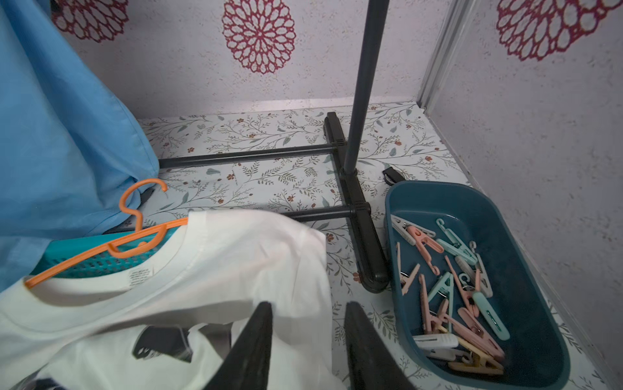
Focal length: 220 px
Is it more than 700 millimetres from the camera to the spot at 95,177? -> nope
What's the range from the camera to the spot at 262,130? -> 56.7 centimetres or so.
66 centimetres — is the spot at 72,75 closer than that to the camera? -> yep
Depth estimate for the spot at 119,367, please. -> The spot at 119,367 sits about 16.2 centimetres away.
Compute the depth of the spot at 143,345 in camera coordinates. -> 16.8 centimetres, roughly.
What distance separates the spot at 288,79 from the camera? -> It's about 60.4 centimetres away.
